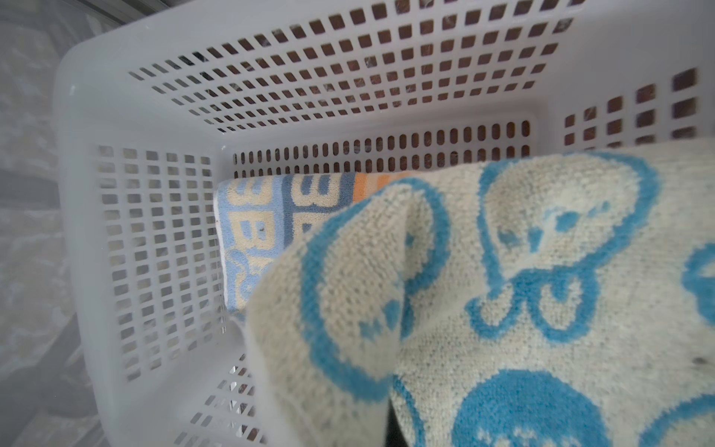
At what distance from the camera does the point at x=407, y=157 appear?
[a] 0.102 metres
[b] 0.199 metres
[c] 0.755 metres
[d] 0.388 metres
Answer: [b]
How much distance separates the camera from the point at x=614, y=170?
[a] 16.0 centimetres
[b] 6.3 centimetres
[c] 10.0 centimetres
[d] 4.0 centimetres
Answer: [b]
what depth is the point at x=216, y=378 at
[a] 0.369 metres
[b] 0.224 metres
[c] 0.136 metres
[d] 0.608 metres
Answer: [b]
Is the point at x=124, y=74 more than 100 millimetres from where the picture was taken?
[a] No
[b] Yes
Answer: [b]
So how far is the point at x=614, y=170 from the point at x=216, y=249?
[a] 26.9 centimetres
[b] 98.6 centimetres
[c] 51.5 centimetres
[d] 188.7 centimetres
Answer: [a]
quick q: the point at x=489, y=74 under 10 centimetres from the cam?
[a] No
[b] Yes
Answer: [a]
